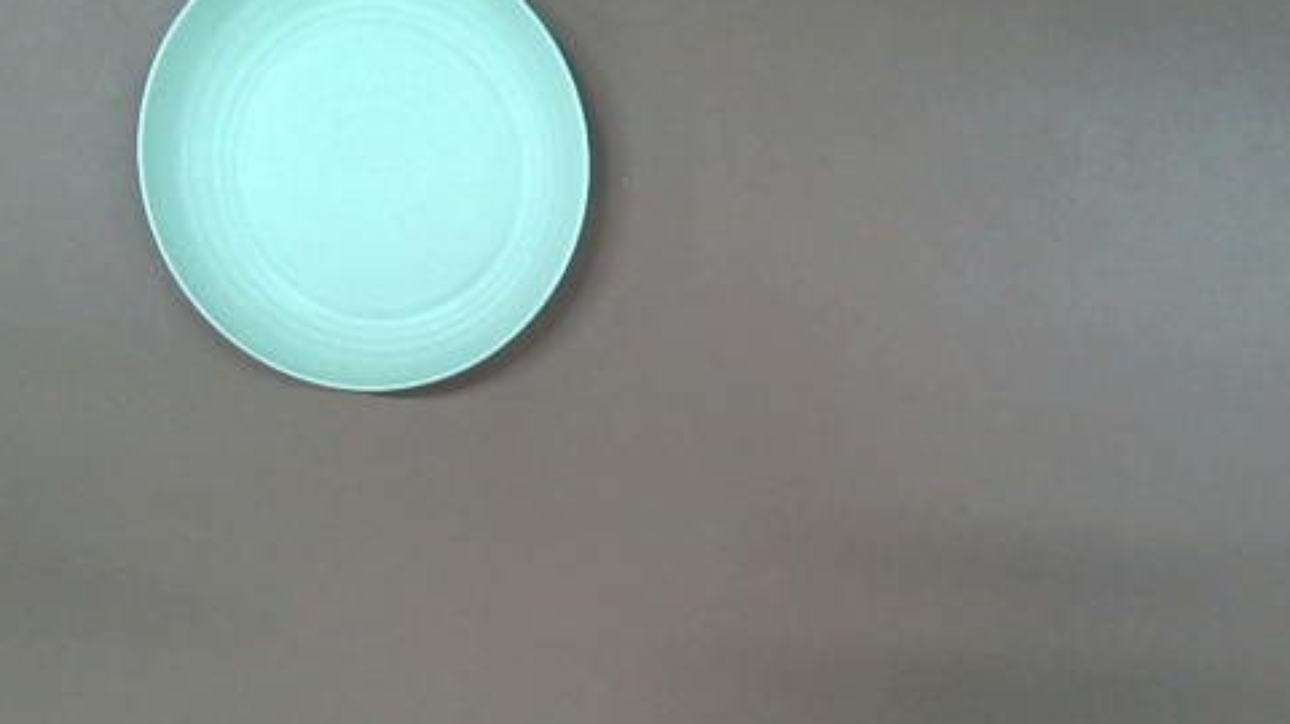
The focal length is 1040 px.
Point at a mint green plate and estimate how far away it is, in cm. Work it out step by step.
Location: (366, 140)
Endpoints: (205, 315), (519, 0)
Apparent size = sqrt((519 - 205)^2 + (315 - 0)^2) = 445 px
Actual size ≈ 22.4 cm
Distance from the camera = focal length * actual size / apparent size = 1040 * 22.4 / 445 = 52.4 cm
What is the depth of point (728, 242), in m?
0.53
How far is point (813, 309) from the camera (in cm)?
53.3
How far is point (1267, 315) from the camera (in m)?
0.52
